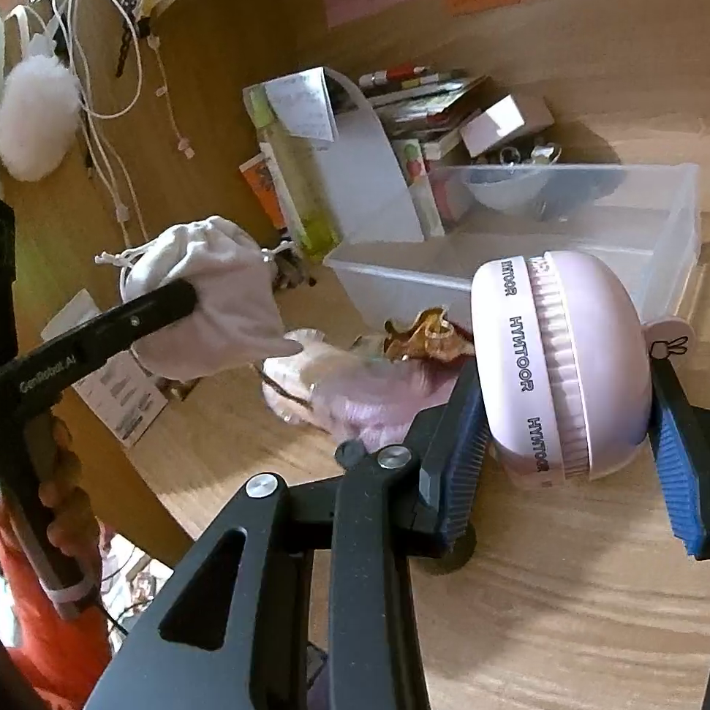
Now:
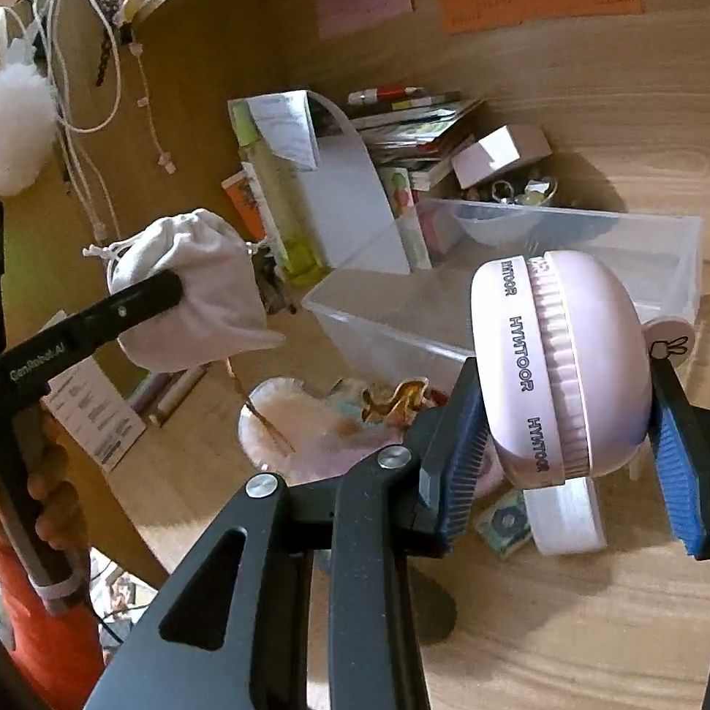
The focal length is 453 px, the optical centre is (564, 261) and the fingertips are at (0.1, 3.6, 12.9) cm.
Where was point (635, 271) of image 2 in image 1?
[637, 225]
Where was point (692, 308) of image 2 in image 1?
[693, 253]
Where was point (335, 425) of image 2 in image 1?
[355, 373]
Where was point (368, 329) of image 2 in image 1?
[388, 280]
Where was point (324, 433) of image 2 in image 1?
[344, 384]
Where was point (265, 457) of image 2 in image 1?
[288, 404]
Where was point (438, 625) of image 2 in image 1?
[457, 555]
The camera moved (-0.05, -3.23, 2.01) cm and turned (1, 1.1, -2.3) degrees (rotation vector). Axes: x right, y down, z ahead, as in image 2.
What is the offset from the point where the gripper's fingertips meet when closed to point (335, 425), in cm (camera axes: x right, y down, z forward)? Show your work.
Same point in image 1: (355, 373)
Lens distortion: too large to triangulate
Estimated depth ~ 23.1 cm
Right of the camera ~ -13.6 cm
Down from the camera ~ 9.7 cm
Offset = (right, down, depth) - fingertips = (-13.6, 9.7, 23.1) - (0.1, 3.6, 12.9) = (-13.7, 6.1, 10.2) cm
Is that point where the fingertips would close? no
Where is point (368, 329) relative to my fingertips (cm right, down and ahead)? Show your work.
Same point in image 1: (388, 280)
Lens distortion: too large to triangulate
Estimated depth ~ 26.3 cm
Right of the camera ~ -12.3 cm
Down from the camera ~ 4.3 cm
Offset = (right, down, depth) - fingertips = (-12.3, 4.3, 26.3) - (0.1, 3.6, 12.9) = (-12.4, 0.7, 13.4) cm
Is that point where the fingertips would close? no
